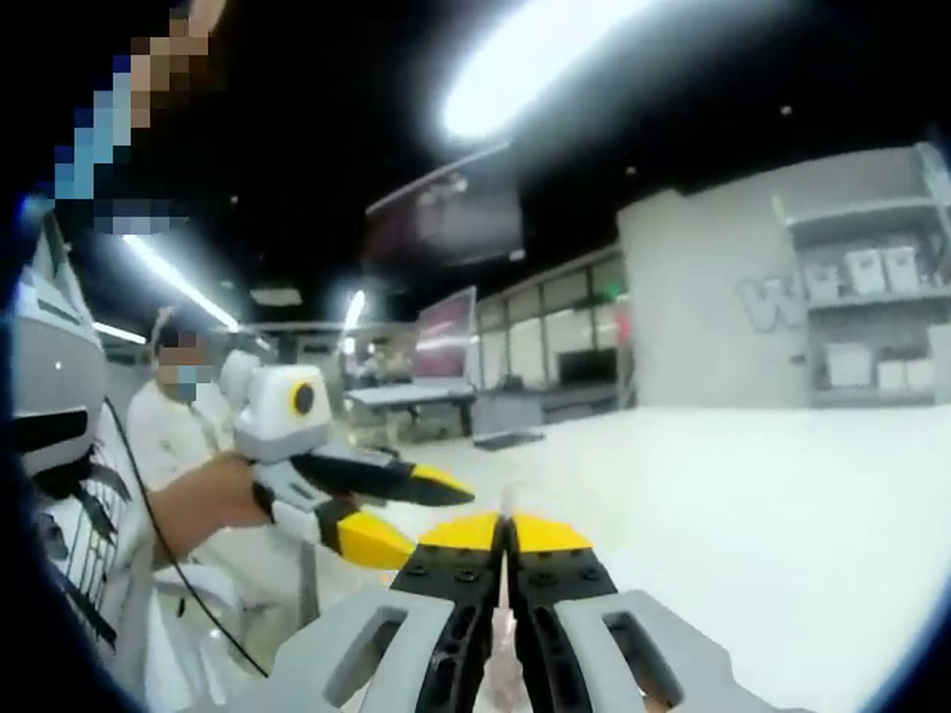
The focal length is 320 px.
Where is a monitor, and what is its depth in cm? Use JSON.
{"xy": [443, 326], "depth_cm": 86.1}
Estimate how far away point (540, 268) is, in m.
4.630
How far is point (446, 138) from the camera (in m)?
1.914
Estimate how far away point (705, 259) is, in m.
2.335
